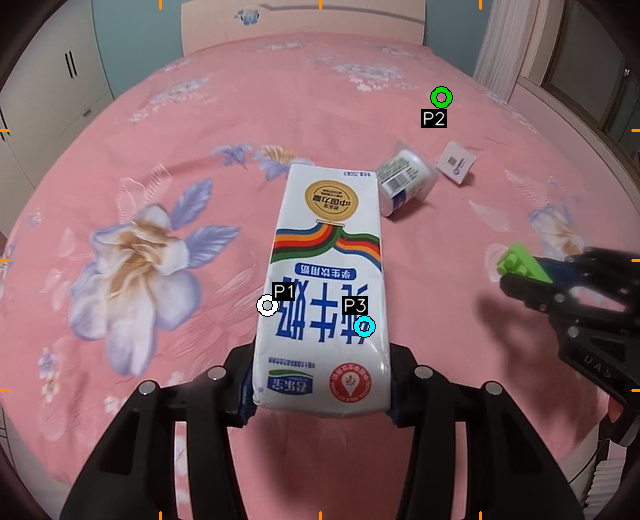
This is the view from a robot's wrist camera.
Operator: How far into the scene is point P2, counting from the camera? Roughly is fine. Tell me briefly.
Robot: Around 49 cm.
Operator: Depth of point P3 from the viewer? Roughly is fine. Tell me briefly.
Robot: That's 9 cm.
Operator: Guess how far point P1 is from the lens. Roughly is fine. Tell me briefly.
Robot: Close to 9 cm.
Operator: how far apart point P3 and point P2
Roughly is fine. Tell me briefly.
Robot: My estimate is 69 cm.
